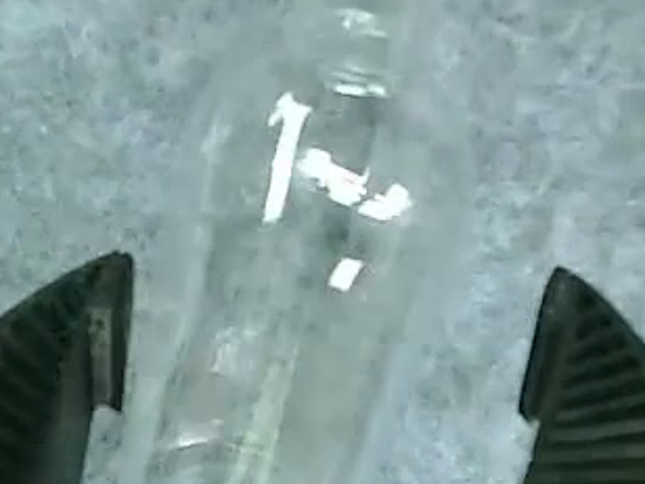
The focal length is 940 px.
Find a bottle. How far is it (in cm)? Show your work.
Location: (304, 267)
Opposite edges: (156, 256), (415, 340)
Span in the image = √((415 - 156)² + (340 - 256)²) = 272 px
Actual span ≈ 5.0 cm
Distance = focal length × actual span / span in the image = 940 × 5.0 / 272 = 17.3 cm
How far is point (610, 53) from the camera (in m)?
0.146
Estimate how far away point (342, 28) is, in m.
0.146
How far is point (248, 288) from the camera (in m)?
0.169
